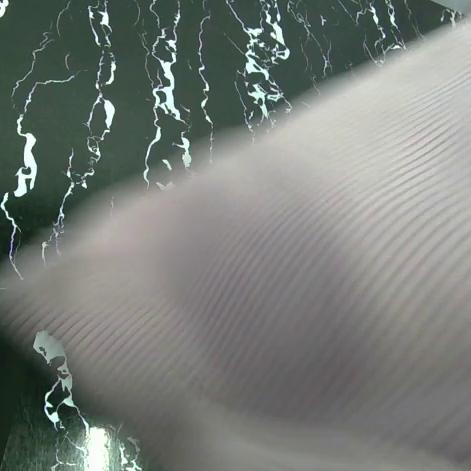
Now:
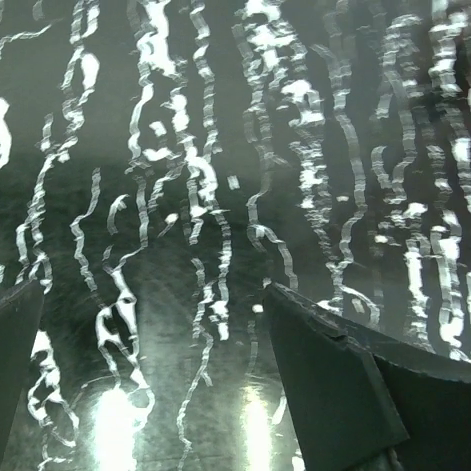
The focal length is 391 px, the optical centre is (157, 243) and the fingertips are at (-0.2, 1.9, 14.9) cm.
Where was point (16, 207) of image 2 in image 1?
[40, 226]
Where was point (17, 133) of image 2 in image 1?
[42, 164]
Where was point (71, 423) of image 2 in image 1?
[84, 428]
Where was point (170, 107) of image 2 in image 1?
[181, 146]
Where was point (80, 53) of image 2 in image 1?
[99, 99]
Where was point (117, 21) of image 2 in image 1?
[134, 74]
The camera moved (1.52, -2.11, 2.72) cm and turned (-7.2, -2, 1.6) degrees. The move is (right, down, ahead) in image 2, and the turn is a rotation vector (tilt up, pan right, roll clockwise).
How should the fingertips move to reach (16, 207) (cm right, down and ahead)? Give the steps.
Match in image 1: (40, 226)
Lens distortion: small
Without the rotation = (40, 226) rotated by (7.2, 2, -1.6) degrees = (52, 180)
Shift in x = 52 - 16 = 36 px
Pixels from centre = 52 - 157 = -105 px
Depth = (focal length * move right - pixels from centre * move ahead) / shift = (391 * 1.52 - (-105) * 2.72) / 36 = (594.32 - (-285.6)) / 36 = 879.92 / 36 = 24.4 cm
Right of the camera = (x - centre x) * depth / focal length = (16 - 157) * 24.4 / 391 = -8.8 cm
Down from the camera = (y - centre y) * depth / focal length = (207 - 243) * 24.4 / 391 = -2.2 cm
From the fingertips = (right, down, depth) - fingertips = (-8.8, -2.2, 24.4) - (-0.2, 1.9, 14.9) = (-8.6, -4.1, 9.5) cm
Is that point where the fingertips would close? no
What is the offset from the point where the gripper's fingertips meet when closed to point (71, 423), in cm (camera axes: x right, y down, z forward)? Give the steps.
Match in image 1: (84, 428)
Lens distortion: small
Without the rotation = (84, 428) rotated by (7.2, 2, -1.6) degrees = (106, 372)
Shift in y = 372 - 423 = -51 px
Pixels from centre = 372 - 243 = 129 px
Depth = (focal length * move down - pixels from centre * move ahead) / shift = (391 * (-2.11) - 129 * 2.72) / (-51) = (-825.01 - 350.88) / (-51) = -1175.89 / (-51) = 23.1 cm
Right of the camera = (x - centre x) * depth / focal length = (71 - 157) * 23.1 / 391 = -5.1 cm
Down from the camera = (y - centre y) * depth / focal length = (423 - 243) * 23.1 / 391 = 10.6 cm
From the fingertips = (right, down, depth) - fingertips = (-5.1, 10.6, 23.1) - (-0.2, 1.9, 14.9) = (-4.9, 8.7, 8.2) cm
Is that point where the fingertips would close? no
